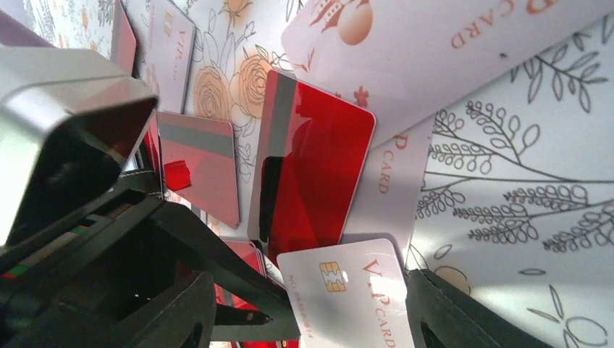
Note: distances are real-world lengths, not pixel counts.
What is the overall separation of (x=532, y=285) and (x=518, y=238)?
1.2 centimetres

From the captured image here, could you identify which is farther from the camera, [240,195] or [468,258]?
[240,195]

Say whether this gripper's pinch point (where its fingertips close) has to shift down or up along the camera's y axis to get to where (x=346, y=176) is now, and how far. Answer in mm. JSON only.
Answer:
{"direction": "up", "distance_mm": 34}

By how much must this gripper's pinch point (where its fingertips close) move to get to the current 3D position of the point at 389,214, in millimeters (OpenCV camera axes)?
(24, -22, 2)

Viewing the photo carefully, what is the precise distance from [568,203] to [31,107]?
0.365 feet

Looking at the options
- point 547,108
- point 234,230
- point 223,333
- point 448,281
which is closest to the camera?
point 547,108

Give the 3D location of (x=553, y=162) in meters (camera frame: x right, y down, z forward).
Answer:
(0.052, -0.003, 0.066)

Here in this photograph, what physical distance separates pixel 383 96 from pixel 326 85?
2.2cm

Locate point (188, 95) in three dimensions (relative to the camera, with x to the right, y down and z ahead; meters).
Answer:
(-0.069, -0.047, 0.178)

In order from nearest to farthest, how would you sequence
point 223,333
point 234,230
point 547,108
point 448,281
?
point 547,108 < point 448,281 < point 223,333 < point 234,230

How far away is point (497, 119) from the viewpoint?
71mm

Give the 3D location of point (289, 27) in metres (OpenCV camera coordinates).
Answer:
(-0.007, -0.054, 0.112)

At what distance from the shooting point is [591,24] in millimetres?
58

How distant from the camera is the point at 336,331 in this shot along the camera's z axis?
0.411ft

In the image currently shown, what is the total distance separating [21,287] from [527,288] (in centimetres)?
13.5

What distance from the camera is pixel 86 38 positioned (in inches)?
11.99

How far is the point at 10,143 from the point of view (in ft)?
0.200

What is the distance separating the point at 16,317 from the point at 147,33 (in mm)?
176

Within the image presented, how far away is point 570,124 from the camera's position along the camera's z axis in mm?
62

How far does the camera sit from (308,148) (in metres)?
0.117

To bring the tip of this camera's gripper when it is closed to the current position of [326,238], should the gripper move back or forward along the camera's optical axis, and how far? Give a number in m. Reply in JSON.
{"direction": "forward", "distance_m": 0.024}

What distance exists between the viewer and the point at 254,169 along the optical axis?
14.6 cm

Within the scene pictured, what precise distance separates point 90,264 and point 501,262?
0.403 ft

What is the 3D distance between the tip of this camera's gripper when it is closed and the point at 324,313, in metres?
0.040

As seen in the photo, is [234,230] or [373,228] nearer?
[373,228]

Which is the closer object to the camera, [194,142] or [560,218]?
[560,218]

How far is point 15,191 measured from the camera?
0.216ft
